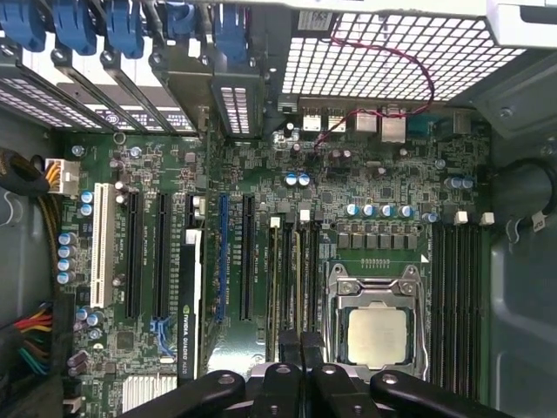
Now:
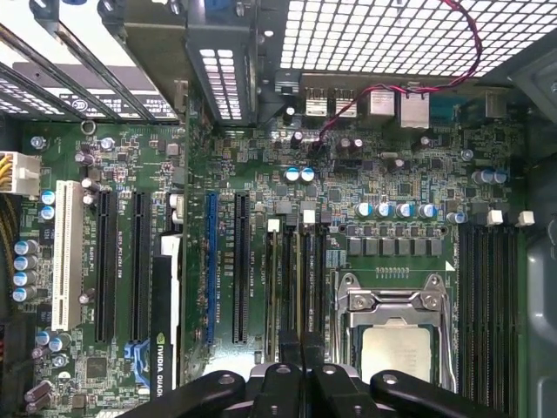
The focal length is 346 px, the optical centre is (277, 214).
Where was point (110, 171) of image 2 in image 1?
[137, 175]
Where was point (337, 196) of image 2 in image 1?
[329, 198]
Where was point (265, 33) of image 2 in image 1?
[270, 70]
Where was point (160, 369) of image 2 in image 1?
[185, 333]
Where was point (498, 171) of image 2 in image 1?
[466, 178]
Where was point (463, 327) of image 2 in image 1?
[435, 310]
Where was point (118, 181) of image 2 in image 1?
[144, 184]
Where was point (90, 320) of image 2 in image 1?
[120, 301]
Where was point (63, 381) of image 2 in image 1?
[97, 351]
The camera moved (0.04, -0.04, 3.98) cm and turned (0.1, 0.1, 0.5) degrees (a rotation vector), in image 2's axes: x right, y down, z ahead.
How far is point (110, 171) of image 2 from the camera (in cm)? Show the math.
Same point in image 1: (137, 175)
Lens distortion: small
Without the rotation = (137, 175) rotated by (-0.1, -0.1, -0.5) degrees = (136, 177)
Disparity in x = 136 - 110 = 26 px
Pixels from centre = 136 - 277 = -141 px
Depth = (focal length × move right - pixels from centre × move ahead) / disparity = (346 × 0.04 - (-141) × 3.98) / 26 = (13.84 - (-561.18)) / 26 = 575.02 / 26 = 22.1 cm
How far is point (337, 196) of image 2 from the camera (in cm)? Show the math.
Same point in image 1: (329, 198)
Lens distortion: small
Without the rotation = (329, 198) rotated by (-0.1, -0.1, -0.5) degrees = (328, 198)
Disparity in x = 328 - 337 = -9 px, too small to triangulate
Depth ≈ 21.9 cm
